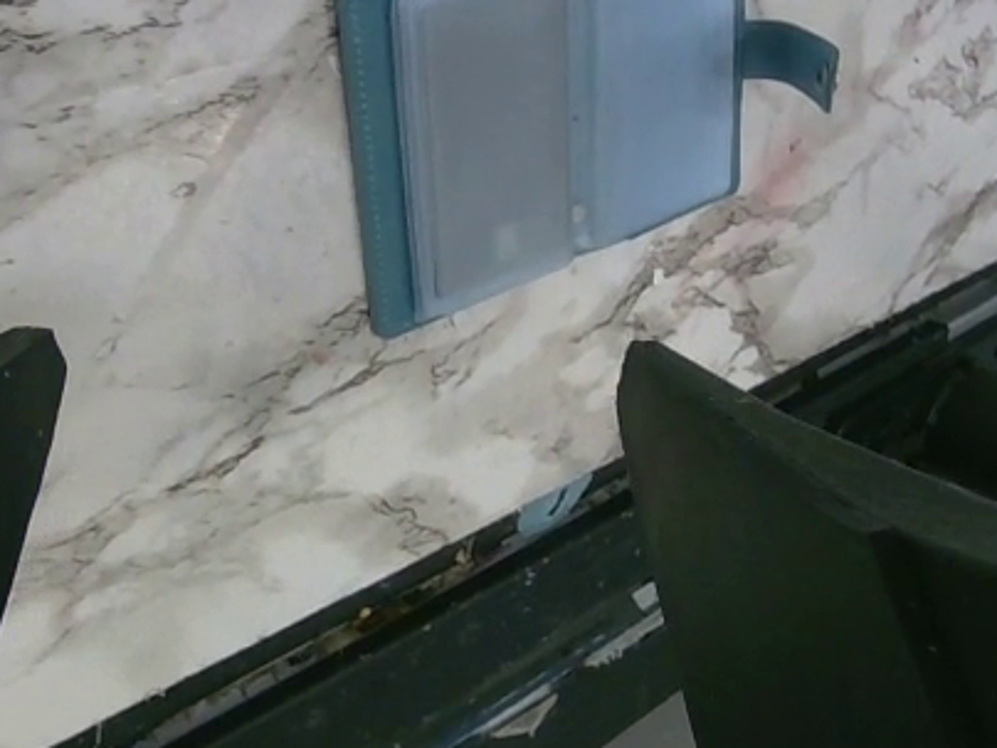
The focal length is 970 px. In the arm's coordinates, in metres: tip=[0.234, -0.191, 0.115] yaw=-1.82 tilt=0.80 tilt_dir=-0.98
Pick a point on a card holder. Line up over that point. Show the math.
Card holder: pixel (546, 90)
Going straight down, the gripper lands at: (100, 213)
Gap right in the image ≈ 0.130 m
Gap up in the image ≈ 0.019 m
Image right, in the arm's axes = (cos(yaw), sin(yaw)) = (cos(-1.82), sin(-1.82)) = (-0.247, -0.969)
Image up, in the arm's axes = (-sin(yaw), cos(yaw)) = (0.969, -0.247)
Move = gap right × image right + gap up × image up = 0.130 × (-0.247, -0.969) + 0.019 × (0.969, -0.247) = (-0.014, -0.131) m
New position = tip + move = (0.234, -0.191) + (-0.014, -0.131) = (0.220, -0.322) m
Distance to move = √((-0.014)² + (-0.131)²) = 0.132 m
Already lined up (within 0.02 m)? 0.132 ≥ 0.02, so no
